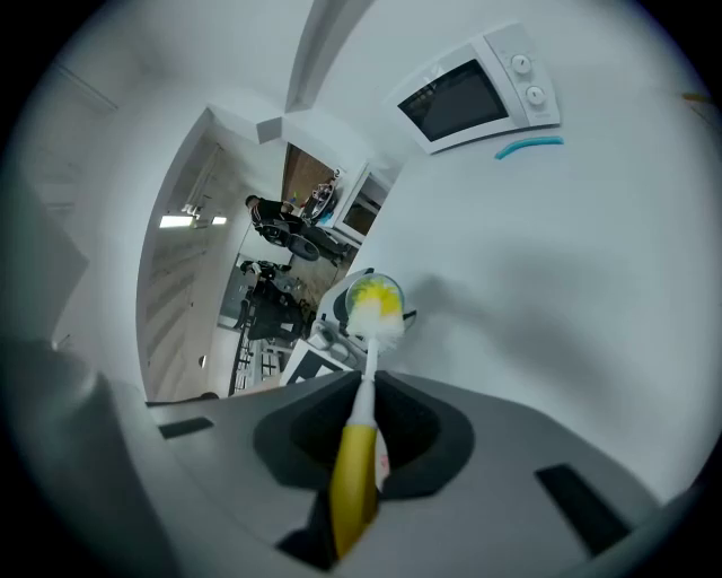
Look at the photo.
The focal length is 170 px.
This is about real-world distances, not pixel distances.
Distance, the spot at x=407, y=353 to the spot at x=442, y=331? Roughly is fine. Use a full sentence. The Euclidean distance from the spot at x=407, y=353 to the spot at x=442, y=331 measures 0.09m.
Quick one: how much further out is the spot at x=287, y=221 than the spot at x=407, y=353? Roughly is fine. Use a full sentence. In this image, the spot at x=287, y=221 is behind the spot at x=407, y=353 by roughly 1.44m.
Guess how far the spot at x=504, y=182 is from the lens. Roughly is fine. Use a full sentence. By my estimate, the spot at x=504, y=182 is 0.27m from the camera.
Tell me which of the spot at x=370, y=256 and the spot at x=256, y=176 sits nearer to the lens. Use a full sentence. When the spot at x=370, y=256 and the spot at x=256, y=176 are compared by distance to the camera, the closer is the spot at x=370, y=256.
Can you measure the spot at x=504, y=182 to the spot at x=256, y=176? Roughly is fine. Use a full sentence. The real-world distance between the spot at x=504, y=182 and the spot at x=256, y=176 is approximately 4.35m.
Camera distance of the spot at x=220, y=243? Roughly is fine. Use a full sentence. The camera sees the spot at x=220, y=243 at a depth of 4.18m.
Determine the distance from the spot at x=287, y=221 to the spot at x=220, y=243. Roughly is fine. Use a full sentence. The straight-line distance between the spot at x=287, y=221 and the spot at x=220, y=243 is 4.33m.
